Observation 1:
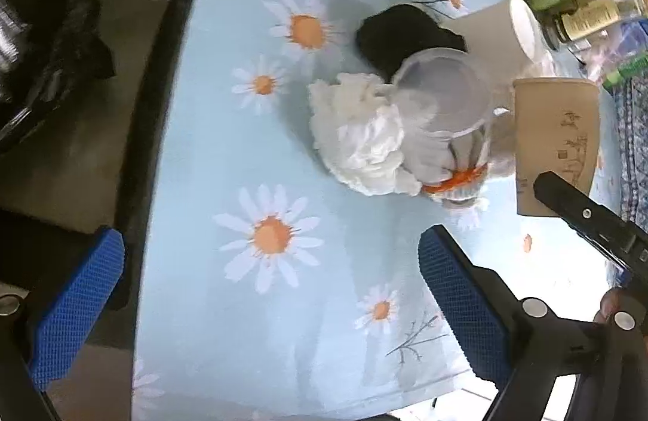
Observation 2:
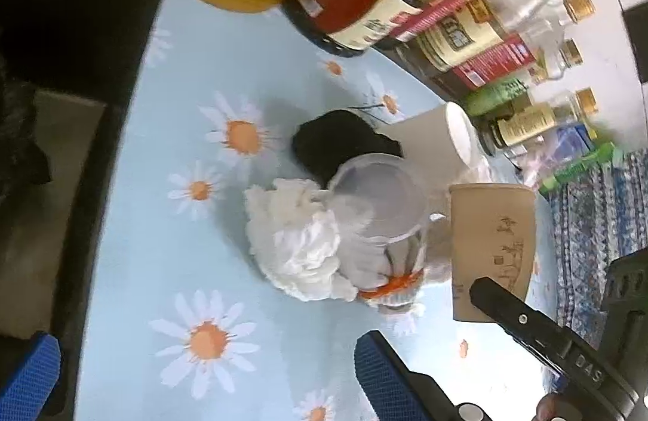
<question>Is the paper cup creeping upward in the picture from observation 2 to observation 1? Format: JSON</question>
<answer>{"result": "yes"}</answer>
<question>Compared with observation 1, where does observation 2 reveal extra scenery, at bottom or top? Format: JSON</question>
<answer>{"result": "top"}</answer>
